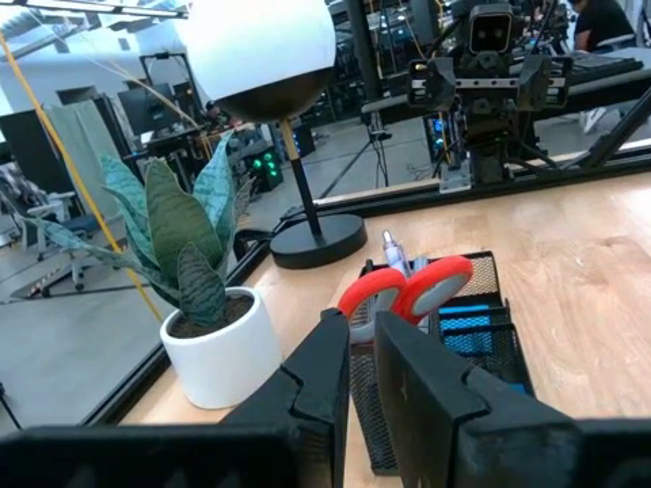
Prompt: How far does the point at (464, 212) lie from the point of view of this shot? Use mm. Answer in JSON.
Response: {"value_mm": 680}

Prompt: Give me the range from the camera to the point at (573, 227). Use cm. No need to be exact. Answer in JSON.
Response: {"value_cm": 53}

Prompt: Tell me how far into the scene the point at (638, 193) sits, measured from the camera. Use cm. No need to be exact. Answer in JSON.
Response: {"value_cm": 58}

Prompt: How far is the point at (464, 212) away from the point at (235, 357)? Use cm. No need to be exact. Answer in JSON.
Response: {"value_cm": 45}

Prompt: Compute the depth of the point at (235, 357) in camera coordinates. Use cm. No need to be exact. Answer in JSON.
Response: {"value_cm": 37}

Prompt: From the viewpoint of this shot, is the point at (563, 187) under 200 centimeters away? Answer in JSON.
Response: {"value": true}

